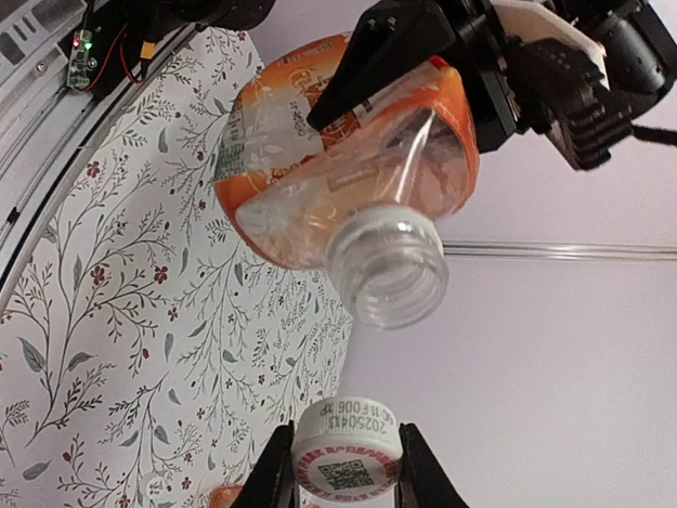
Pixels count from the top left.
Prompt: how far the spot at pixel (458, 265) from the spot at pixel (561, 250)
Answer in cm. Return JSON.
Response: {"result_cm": 27.3}

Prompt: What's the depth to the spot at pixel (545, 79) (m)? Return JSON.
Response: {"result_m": 0.100}

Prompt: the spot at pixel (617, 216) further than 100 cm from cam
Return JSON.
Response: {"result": false}

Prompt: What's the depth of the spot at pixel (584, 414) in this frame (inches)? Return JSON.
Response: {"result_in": 24.4}

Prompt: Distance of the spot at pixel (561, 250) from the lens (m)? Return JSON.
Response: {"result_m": 0.807}

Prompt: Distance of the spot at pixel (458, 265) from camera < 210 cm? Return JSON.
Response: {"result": true}

